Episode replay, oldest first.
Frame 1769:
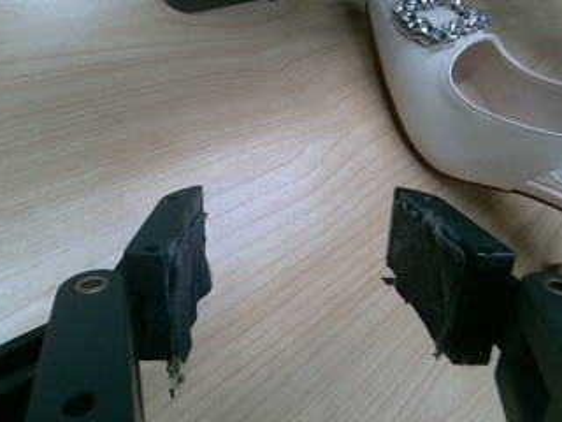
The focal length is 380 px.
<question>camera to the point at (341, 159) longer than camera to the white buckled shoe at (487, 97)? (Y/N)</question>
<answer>N</answer>
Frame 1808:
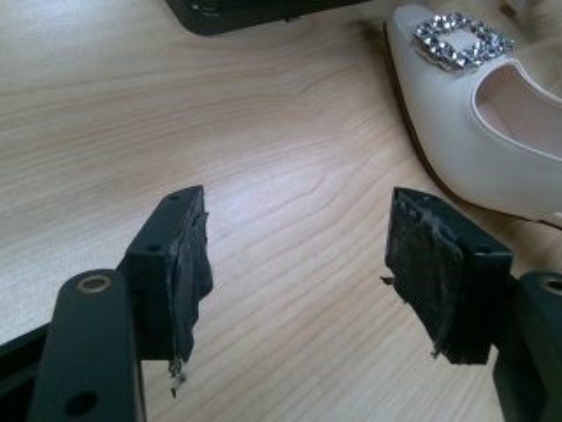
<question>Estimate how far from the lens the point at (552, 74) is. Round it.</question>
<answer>34 cm</answer>
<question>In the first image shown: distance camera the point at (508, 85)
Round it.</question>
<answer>24 cm</answer>
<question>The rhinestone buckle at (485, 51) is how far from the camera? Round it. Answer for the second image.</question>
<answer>21 cm</answer>
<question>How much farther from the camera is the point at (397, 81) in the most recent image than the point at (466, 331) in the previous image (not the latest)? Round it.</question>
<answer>17 cm</answer>
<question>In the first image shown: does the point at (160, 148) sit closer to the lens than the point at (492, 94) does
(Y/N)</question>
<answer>Y</answer>
